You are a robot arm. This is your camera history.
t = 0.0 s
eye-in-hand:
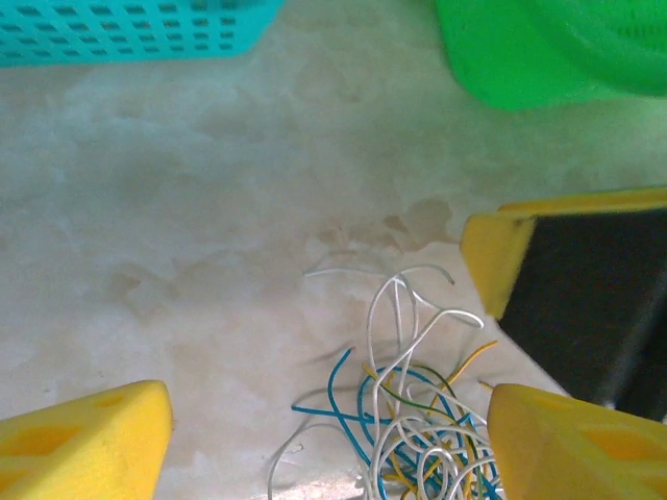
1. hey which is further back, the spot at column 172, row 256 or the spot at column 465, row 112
The spot at column 465, row 112.
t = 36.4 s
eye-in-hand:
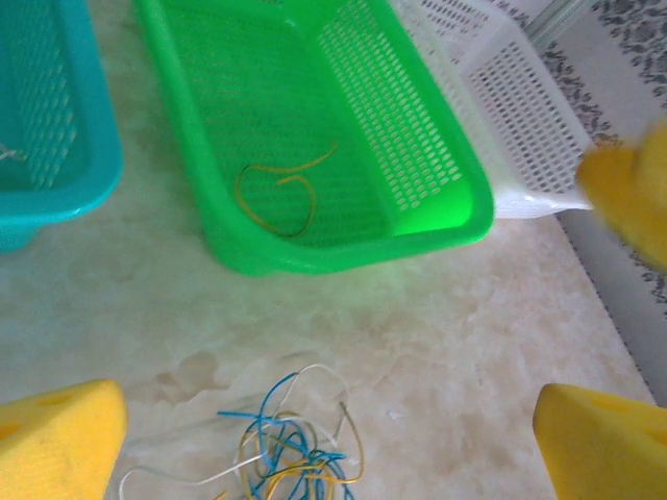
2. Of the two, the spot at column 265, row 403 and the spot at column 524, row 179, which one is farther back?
The spot at column 524, row 179.
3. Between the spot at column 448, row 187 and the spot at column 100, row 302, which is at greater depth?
The spot at column 448, row 187.
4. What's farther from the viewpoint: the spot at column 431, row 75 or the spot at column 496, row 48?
The spot at column 496, row 48.
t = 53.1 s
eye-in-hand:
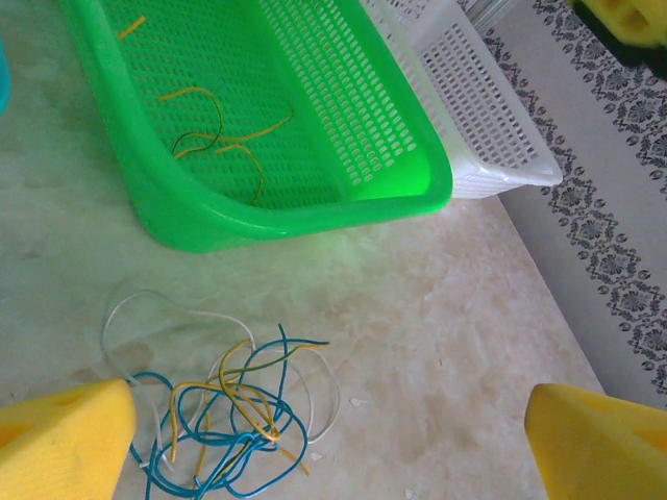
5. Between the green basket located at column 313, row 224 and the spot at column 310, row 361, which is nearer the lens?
The green basket located at column 313, row 224.
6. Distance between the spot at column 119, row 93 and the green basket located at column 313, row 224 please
104 millimetres.
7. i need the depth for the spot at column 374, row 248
391 millimetres.
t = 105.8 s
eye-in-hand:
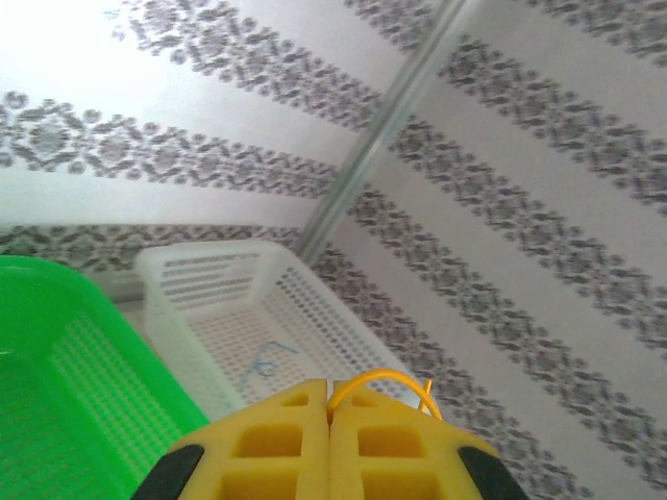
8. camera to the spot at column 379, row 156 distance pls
697 millimetres.
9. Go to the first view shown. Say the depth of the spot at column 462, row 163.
229 millimetres.
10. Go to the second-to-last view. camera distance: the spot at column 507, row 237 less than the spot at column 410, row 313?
No.
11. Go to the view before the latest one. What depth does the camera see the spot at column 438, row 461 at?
316 millimetres.
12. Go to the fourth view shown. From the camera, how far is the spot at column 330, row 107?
586 millimetres.
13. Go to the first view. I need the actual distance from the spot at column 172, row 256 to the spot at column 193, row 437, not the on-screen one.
81 millimetres.
